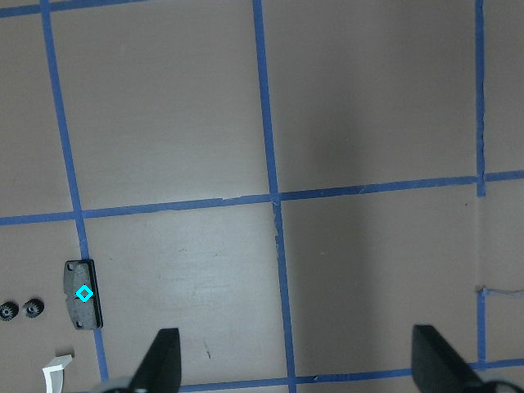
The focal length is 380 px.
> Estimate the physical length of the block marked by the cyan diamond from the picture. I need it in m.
About 0.088m.
